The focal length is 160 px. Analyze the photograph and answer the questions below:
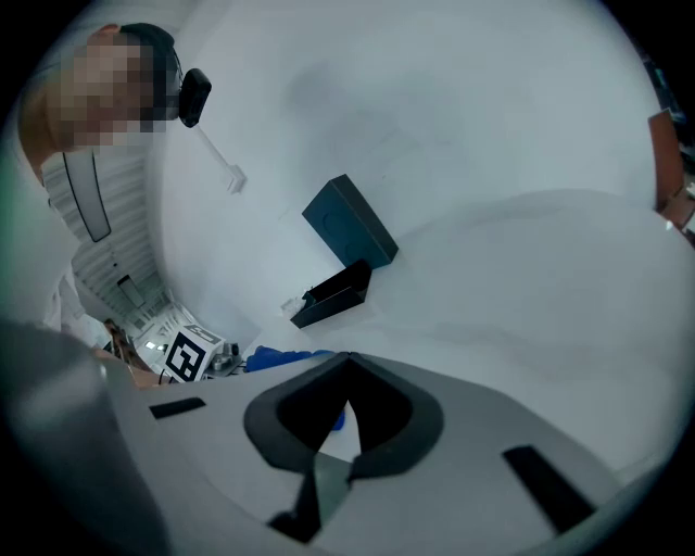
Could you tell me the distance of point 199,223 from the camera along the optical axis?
0.790 m

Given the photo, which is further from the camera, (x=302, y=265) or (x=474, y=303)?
(x=302, y=265)

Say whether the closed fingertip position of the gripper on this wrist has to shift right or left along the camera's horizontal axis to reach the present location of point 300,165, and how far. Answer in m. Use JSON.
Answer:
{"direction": "left", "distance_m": 0.143}

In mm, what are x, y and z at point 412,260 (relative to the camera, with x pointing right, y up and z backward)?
(142, 29, -344)

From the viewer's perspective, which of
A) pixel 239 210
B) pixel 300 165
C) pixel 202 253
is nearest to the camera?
pixel 300 165

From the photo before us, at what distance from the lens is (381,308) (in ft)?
0.924

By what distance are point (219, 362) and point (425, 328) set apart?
0.269 metres

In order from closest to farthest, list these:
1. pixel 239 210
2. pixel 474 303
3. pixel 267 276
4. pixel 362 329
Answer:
1. pixel 474 303
2. pixel 362 329
3. pixel 239 210
4. pixel 267 276

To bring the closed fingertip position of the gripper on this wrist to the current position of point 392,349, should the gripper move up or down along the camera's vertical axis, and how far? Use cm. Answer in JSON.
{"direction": "down", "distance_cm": 4.5}

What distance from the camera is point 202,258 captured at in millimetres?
1003

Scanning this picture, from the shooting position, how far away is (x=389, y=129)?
340 millimetres

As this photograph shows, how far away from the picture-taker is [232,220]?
688 mm

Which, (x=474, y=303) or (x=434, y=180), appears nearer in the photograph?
(x=474, y=303)

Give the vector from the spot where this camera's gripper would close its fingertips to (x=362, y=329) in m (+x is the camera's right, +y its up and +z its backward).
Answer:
(0.033, -0.043, -0.166)

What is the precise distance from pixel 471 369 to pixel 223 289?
149.0 centimetres

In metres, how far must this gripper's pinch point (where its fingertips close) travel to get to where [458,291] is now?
0.180

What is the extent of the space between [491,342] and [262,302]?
1.117m

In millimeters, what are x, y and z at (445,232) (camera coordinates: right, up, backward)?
(225, 92, -337)

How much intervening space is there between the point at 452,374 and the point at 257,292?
1048 millimetres

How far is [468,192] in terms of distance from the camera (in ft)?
1.161

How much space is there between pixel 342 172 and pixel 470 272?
425mm

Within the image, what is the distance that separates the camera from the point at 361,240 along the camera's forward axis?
0.397m

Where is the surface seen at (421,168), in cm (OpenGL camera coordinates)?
(19.7, 27.5, -36.9)

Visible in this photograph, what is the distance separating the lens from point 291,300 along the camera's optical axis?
1.479 ft

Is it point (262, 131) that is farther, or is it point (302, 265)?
point (302, 265)

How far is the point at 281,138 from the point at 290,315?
552 mm

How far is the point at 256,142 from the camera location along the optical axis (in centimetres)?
44.9
